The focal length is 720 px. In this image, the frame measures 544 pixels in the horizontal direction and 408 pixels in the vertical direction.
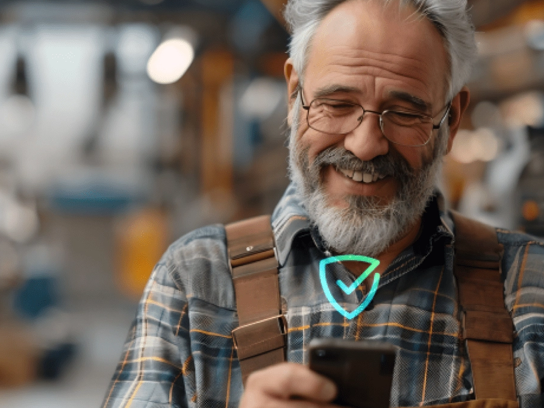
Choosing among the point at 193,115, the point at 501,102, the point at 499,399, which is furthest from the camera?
the point at 193,115

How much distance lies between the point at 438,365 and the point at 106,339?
1282 centimetres

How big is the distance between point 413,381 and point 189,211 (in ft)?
45.0

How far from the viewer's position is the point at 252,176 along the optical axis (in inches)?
510

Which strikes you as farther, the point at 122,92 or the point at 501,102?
the point at 122,92

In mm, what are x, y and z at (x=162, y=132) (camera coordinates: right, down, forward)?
(-3376, -2189, 22177)

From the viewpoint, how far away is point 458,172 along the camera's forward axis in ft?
19.0

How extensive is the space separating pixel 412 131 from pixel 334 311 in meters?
0.45

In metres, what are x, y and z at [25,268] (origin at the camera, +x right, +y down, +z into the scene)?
(-4.34, 1.13, 12.53)

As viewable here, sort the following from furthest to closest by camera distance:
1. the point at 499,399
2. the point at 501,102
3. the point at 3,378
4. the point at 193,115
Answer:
the point at 193,115
the point at 3,378
the point at 501,102
the point at 499,399

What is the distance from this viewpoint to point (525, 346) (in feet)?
5.37

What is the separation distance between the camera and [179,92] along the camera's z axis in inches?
720

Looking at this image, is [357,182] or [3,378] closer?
[357,182]

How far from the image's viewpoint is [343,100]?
5.43 ft

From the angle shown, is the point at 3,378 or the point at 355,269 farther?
the point at 3,378

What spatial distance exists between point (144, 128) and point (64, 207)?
3751mm

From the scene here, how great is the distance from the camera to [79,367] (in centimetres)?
1077

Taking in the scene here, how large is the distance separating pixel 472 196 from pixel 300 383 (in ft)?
8.99

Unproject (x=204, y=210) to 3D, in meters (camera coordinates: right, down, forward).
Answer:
(-1.26, 0.11, 13.45)

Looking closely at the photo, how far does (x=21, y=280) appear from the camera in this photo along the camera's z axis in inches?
456

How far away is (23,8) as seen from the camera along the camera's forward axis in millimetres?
10464

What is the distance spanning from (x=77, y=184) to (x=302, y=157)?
20354mm

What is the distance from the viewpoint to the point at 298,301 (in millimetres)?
1669
